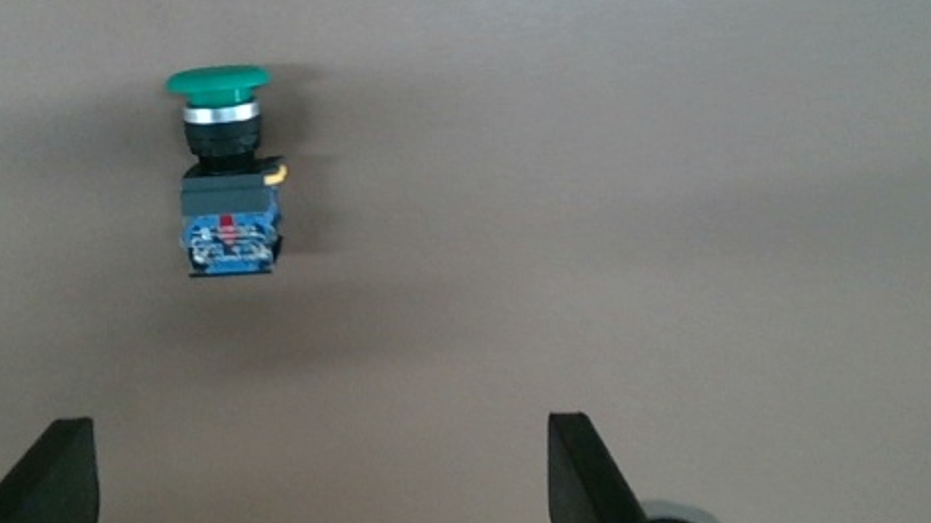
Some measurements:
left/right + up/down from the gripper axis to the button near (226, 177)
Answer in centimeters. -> Go 4.2 cm to the left and 3.5 cm up.
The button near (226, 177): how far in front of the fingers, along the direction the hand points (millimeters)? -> 127 mm along the approach axis.
